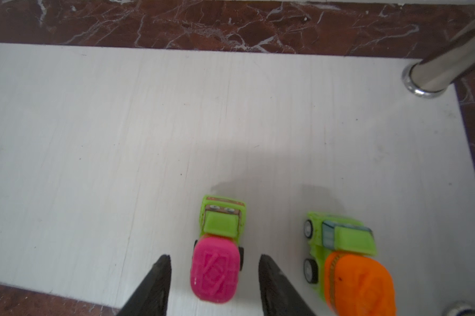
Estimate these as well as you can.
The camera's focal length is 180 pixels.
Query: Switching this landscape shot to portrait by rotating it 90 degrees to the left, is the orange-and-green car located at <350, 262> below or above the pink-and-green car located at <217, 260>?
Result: Above.
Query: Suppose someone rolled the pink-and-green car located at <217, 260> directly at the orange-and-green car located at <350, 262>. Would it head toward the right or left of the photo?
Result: Right.
